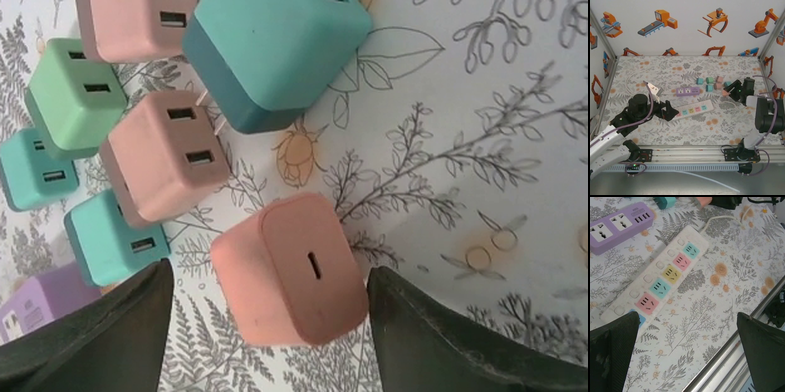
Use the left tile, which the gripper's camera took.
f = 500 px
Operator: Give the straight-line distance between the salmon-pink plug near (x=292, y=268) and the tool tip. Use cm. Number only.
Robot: 1.8
